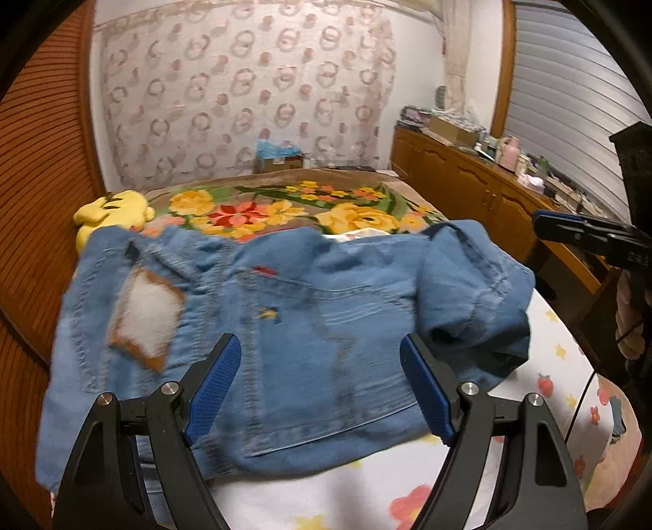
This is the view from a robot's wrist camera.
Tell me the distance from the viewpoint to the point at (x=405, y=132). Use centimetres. Around 170 cm.
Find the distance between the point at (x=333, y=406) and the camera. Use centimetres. Around 15 cm.
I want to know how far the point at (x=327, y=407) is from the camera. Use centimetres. Around 15 cm.
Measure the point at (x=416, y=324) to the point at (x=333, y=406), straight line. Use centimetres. Around 10 cm.
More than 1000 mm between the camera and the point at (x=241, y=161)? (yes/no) Yes.
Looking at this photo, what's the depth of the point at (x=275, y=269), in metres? Around 0.22 m.
